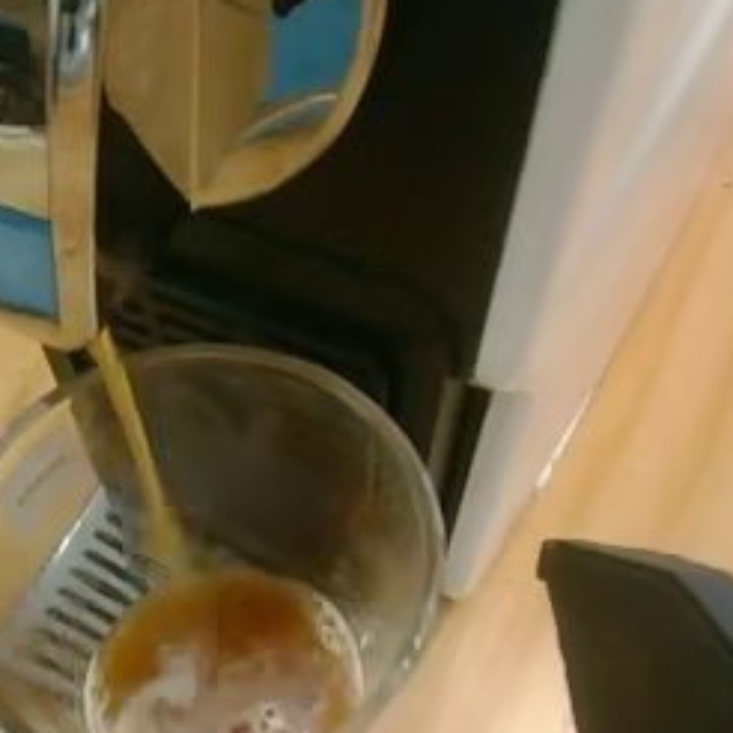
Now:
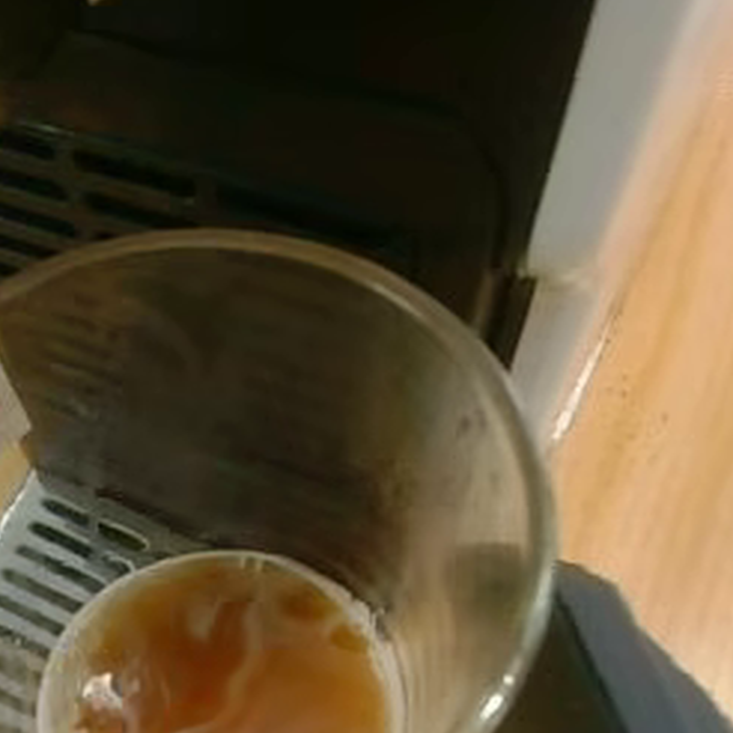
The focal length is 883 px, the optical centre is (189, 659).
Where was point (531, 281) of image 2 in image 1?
[481, 388]
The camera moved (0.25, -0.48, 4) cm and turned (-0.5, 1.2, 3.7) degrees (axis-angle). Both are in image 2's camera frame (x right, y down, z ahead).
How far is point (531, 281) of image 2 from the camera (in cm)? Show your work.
In image 1: (481, 388)
Lens distortion: small
Without the rotation = (481, 388) rotated by (0.5, -1.2, -3.7) degrees = (443, 364)
Parallax in x = 443 - 531 = -88 px
Pixels from centre = 443 - 189 = 254 px
Depth = (focal length * move right - pixels from centre * move ahead) / parallax = (883 * 0.25 - 254 * 4) / (-88) = (220.75 - 1016) / (-88) = -795.25 / (-88) = 9.0 cm
